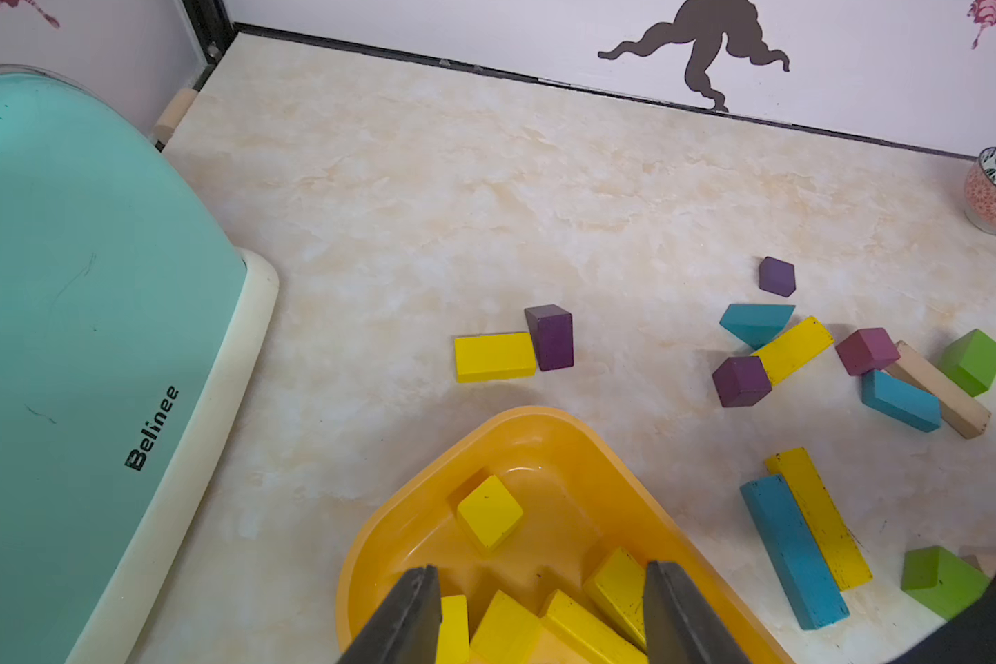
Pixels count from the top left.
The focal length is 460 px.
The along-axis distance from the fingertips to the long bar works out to 178 millimeters.
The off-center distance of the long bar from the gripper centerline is 203 millimeters right.
